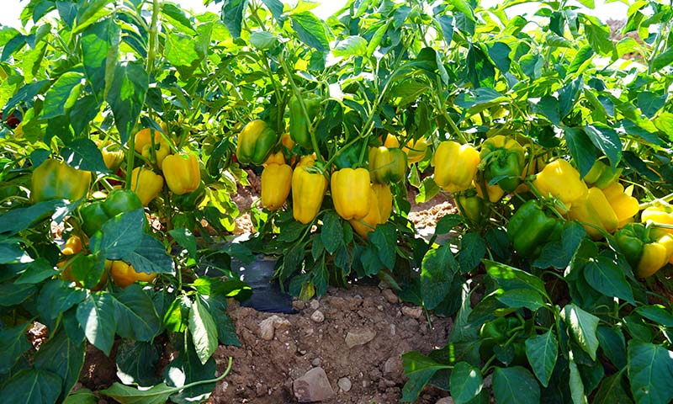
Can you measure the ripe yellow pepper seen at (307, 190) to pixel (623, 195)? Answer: 0.50 metres
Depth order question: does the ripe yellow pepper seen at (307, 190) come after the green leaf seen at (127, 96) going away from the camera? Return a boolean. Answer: True
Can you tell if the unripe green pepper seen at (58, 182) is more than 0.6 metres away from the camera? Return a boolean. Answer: True
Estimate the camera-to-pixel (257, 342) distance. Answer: 1.45 metres
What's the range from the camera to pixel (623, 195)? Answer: 1.51 metres
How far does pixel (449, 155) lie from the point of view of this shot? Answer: 1.48 metres
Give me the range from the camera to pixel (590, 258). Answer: 1.36 metres
